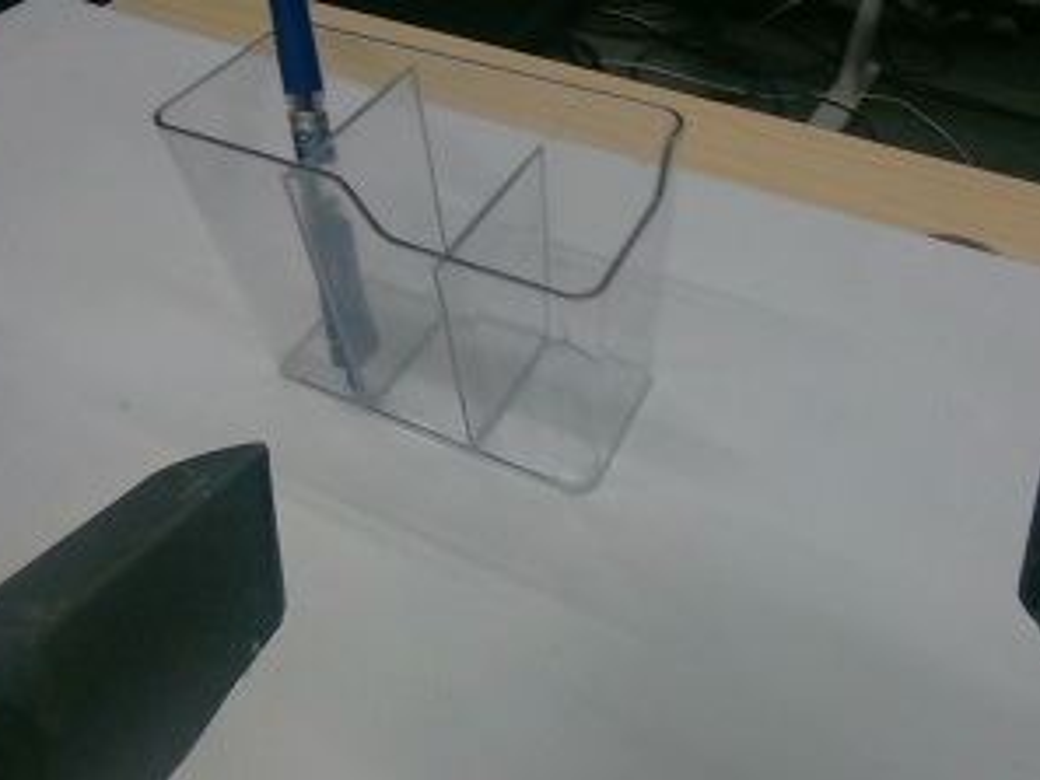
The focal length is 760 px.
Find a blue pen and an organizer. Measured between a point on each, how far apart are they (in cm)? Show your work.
Blue pen: pixel (351, 341), depth: about 23.3 cm
Organizer: pixel (411, 330), depth: about 21.2 cm
Offset across the image: about 2.3 cm
Depth offset = 23.3 - 21.2 = 2.1 cm
Straight-line distance = sqrt(offset across the image^2 + depth offset^2) = sqrt(2.3^2 + 2.1^2) = 3.1 cm
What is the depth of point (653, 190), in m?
0.21
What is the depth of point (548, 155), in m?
0.21
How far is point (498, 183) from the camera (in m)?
0.23
